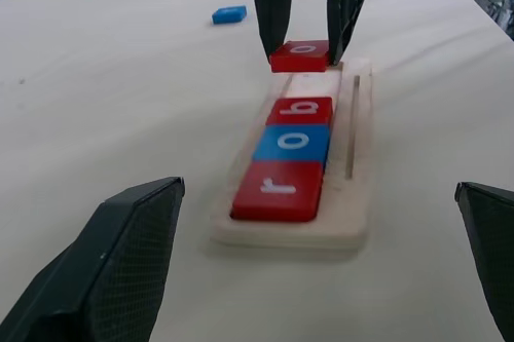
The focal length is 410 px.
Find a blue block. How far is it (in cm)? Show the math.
Position in the image: (284, 143)
Edge pixels: (259, 141), (327, 144)
Size in the image = sqrt((327 - 259)**2 + (144 - 141)**2) = 68 px
Real size ~ 3.0 cm
Depth = focal length * real size / size in the image = 410 * 3.0 / 68 = 18.1 cm
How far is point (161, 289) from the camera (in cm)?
8.6
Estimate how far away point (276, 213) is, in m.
0.14
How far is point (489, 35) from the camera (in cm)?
29.9
